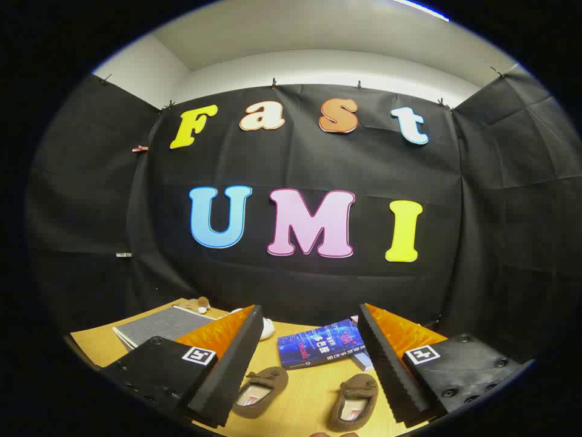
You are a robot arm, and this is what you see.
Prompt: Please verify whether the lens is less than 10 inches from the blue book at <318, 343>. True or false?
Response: false

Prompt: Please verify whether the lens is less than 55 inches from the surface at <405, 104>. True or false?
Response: true

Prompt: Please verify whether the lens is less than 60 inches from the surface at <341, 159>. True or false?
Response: true

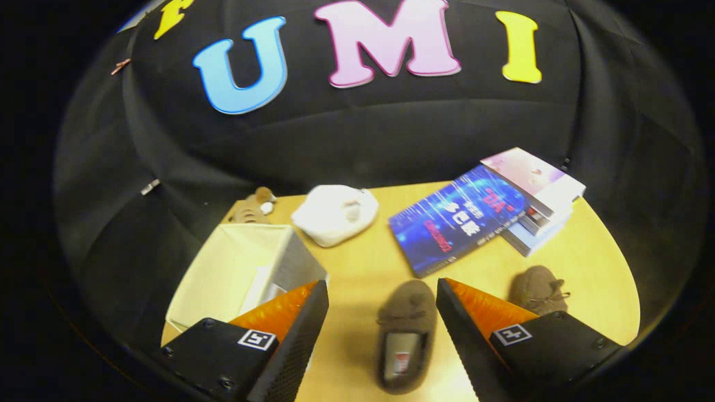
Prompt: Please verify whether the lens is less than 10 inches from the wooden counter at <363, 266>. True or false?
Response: false

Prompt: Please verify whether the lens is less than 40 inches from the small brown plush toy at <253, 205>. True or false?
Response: true

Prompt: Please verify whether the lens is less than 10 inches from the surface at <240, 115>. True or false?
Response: false

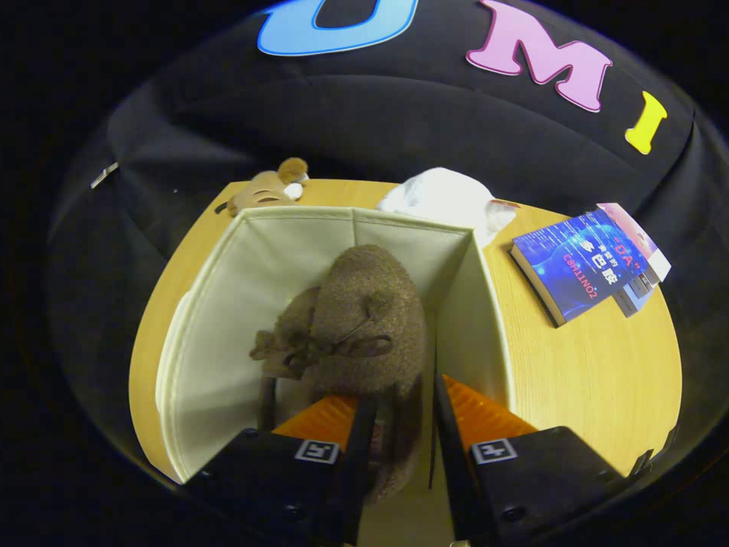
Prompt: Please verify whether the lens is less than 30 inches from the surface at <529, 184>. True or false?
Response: true

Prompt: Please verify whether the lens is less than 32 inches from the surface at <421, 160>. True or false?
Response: true

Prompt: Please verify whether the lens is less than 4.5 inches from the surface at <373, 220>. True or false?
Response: false

